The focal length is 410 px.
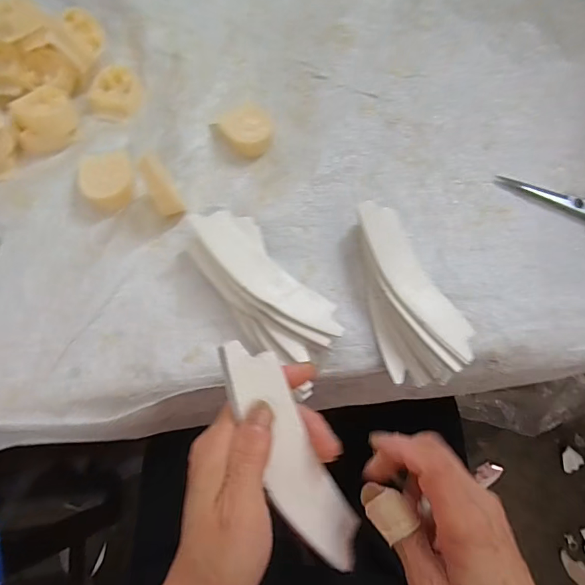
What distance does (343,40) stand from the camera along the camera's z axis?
0.504m

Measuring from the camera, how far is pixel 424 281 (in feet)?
1.139

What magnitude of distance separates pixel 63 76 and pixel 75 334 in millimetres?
296

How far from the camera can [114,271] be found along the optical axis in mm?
374

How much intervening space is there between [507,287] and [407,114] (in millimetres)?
221

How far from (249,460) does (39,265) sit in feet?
0.966

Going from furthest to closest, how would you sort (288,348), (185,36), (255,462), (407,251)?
(185,36), (407,251), (288,348), (255,462)

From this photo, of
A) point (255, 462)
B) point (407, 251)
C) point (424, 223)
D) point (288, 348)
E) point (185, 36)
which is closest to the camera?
point (255, 462)

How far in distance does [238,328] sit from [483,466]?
2.868ft

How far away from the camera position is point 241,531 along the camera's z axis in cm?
19.3

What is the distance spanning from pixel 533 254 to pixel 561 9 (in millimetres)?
325

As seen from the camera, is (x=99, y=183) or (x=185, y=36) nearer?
(x=99, y=183)

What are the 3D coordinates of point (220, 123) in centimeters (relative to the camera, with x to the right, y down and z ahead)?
(-7.7, -18.2, 44.6)

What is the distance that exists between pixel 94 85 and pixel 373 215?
0.346 meters

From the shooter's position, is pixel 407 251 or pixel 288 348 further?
pixel 407 251

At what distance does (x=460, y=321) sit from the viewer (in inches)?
12.86

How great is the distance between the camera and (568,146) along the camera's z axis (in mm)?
449

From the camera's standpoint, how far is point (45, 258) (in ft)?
1.254

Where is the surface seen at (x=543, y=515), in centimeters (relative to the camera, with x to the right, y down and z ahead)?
(56.4, 50.2, 93.4)

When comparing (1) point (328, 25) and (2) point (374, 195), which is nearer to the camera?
(2) point (374, 195)

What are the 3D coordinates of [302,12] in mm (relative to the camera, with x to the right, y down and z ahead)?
(13, -358, 529)

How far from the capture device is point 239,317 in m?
0.350

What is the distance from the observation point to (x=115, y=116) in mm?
454
